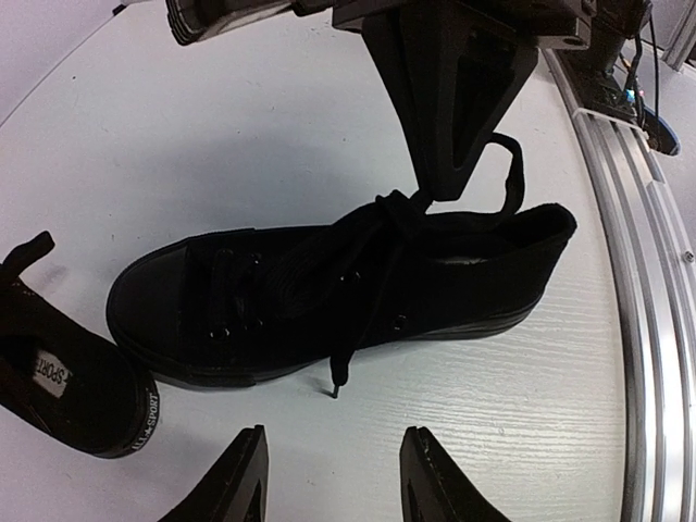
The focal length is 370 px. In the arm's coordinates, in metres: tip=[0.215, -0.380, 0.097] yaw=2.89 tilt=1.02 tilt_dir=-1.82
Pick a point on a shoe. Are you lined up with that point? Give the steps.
Shoe: at (243, 307)
Where the gripper would land, going straight down: (341, 454)
Error right in the picture: about -0.044 m
Error up in the picture: about 0.063 m
Picture right, in the arm's axes = (cos(yaw), sin(yaw)) = (cos(2.89), sin(2.89)) = (-0.969, 0.249)
Picture up, in the arm's axes = (-sin(yaw), cos(yaw)) = (-0.249, -0.969)
Move = error right * picture right + error up * picture up = -0.044 * (-0.969, 0.249) + 0.063 * (-0.249, -0.969) = (0.027, -0.072) m
New position = tip + move = (0.215, -0.380) + (0.027, -0.072) = (0.242, -0.452) m
Length of the move = sqrt(0.027^2 + (-0.072)^2) = 0.077 m
Lined up (within 0.02 m)? 0.077 >= 0.02, so no
